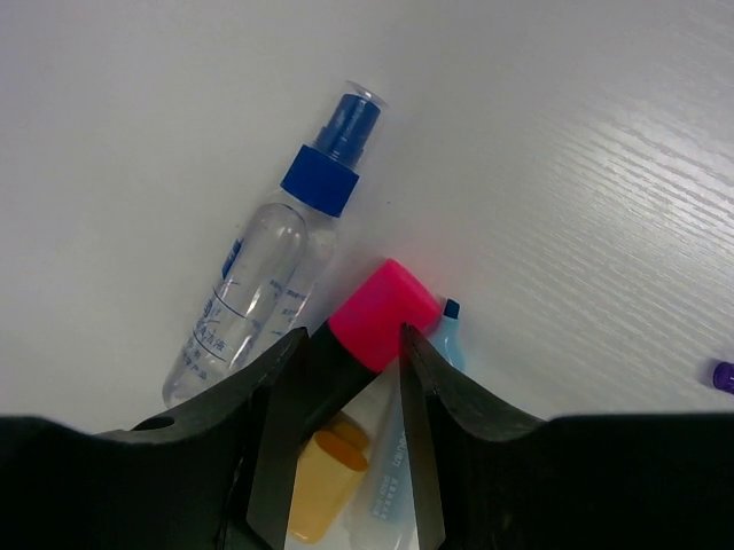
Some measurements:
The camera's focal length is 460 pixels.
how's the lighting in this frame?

dim, with some glare on the table

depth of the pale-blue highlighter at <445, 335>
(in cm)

In this image, the depth of the pale-blue highlighter at <445, 335> is roughly 15.8 cm.

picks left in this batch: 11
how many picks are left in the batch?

There are 11 picks left in the batch.

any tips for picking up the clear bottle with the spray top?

grip the body gently, avoid pressing the nozzle

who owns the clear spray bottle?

Can't tell who owns it from a photo.

